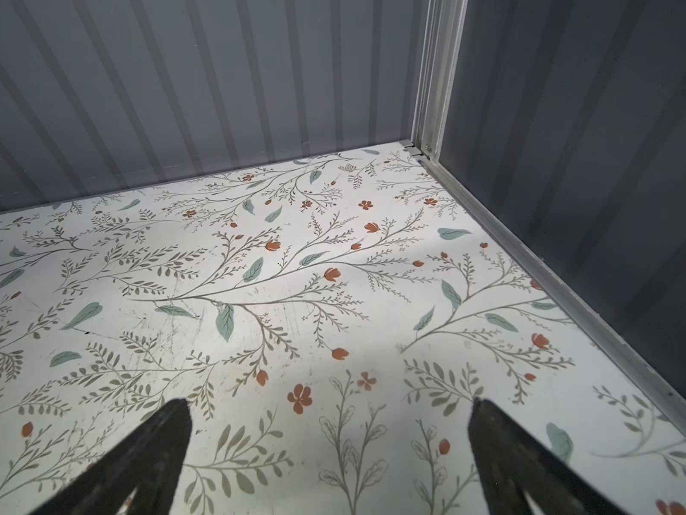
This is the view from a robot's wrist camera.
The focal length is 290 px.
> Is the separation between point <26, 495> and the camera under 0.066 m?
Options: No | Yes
No
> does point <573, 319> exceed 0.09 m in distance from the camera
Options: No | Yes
Yes
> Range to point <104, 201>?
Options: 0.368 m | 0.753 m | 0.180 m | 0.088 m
0.368 m
